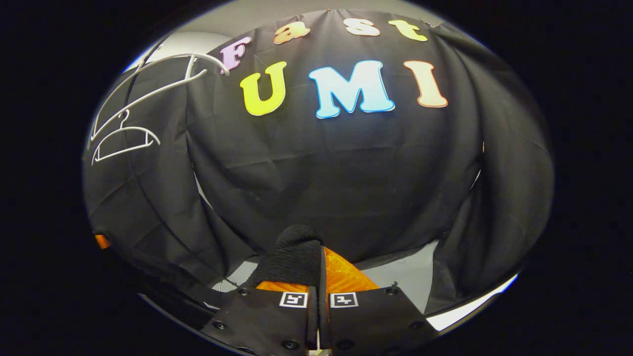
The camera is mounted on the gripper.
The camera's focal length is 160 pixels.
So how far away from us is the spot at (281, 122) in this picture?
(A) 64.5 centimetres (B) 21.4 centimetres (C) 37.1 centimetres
(A) 64.5 centimetres

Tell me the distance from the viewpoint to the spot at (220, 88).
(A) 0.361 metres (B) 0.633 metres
(B) 0.633 metres

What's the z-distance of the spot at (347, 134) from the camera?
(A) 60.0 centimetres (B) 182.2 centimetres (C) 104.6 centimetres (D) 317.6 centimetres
(A) 60.0 centimetres

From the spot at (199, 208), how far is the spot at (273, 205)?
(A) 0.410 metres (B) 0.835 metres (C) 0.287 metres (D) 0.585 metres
(D) 0.585 metres

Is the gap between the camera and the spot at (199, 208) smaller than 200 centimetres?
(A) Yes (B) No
(A) Yes

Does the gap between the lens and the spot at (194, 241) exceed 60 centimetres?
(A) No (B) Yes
(B) Yes

